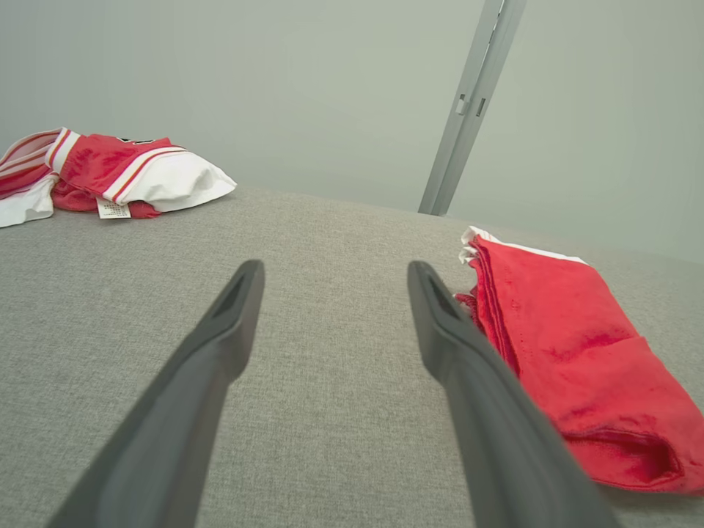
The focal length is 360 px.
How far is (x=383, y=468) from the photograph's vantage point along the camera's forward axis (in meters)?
0.194

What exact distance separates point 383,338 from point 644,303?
0.314 metres

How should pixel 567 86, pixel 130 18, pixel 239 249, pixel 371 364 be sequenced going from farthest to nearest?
pixel 567 86 → pixel 130 18 → pixel 239 249 → pixel 371 364

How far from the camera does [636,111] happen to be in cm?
70.4

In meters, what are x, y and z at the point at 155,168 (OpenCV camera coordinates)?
(-0.188, -0.092, 0.325)

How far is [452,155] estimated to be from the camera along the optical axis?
70.5 cm

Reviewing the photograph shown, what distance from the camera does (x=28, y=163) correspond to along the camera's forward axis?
0.976 ft

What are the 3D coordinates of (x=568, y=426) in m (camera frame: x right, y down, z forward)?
(0.114, 0.086, 0.196)

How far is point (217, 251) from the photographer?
308mm

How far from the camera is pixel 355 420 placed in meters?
0.211

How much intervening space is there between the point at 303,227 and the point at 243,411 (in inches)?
8.44

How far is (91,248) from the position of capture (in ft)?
0.897

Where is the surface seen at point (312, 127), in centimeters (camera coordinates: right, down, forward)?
(-7.2, -25.3, 65.1)

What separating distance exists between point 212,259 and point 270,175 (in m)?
0.427

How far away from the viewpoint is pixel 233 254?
309 mm

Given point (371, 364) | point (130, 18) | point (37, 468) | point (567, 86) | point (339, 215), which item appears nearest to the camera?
point (37, 468)

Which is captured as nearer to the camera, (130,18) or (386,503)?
(386,503)

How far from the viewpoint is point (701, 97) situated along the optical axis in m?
0.700

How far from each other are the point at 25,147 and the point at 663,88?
101.4cm

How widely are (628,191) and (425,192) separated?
0.450m

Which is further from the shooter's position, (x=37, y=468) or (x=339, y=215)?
(x=339, y=215)

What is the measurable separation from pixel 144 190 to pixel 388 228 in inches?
10.03

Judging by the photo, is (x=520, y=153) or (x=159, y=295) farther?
(x=520, y=153)
